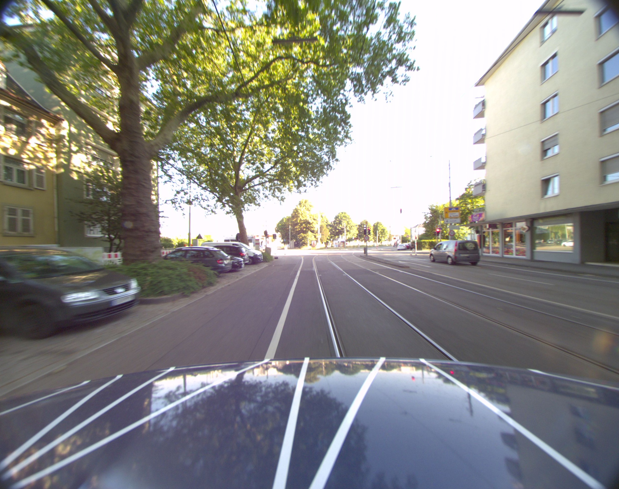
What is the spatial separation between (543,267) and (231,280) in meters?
19.3

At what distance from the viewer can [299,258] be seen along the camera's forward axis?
25.1 metres

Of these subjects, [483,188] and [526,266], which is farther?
[483,188]

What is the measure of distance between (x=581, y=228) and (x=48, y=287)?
23450mm

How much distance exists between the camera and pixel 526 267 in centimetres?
1526

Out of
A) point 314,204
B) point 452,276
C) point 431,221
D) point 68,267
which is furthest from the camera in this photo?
point 314,204

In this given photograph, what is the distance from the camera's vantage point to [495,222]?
68.9ft

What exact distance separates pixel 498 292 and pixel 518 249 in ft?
50.3

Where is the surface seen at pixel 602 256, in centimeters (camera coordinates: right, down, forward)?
(1764, 74, 1370)

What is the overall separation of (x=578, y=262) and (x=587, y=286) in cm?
630

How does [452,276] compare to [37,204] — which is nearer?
[452,276]

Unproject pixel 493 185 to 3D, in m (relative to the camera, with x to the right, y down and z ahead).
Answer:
(17.34, -5.54, 21.40)

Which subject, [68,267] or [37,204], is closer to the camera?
[68,267]

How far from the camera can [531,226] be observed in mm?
17217

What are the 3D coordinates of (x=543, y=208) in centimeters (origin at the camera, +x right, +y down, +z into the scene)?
(1656, -253, 1608)

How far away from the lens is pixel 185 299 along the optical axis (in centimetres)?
700

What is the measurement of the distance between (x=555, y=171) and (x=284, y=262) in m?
21.1

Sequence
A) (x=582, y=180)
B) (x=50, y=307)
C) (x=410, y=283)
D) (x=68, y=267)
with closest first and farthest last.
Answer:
(x=50, y=307) < (x=68, y=267) < (x=410, y=283) < (x=582, y=180)

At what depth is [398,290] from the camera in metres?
8.42

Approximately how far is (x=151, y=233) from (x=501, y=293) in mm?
12384

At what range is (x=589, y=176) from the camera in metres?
13.1

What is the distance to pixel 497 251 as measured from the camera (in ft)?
69.5

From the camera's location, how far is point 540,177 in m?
16.3
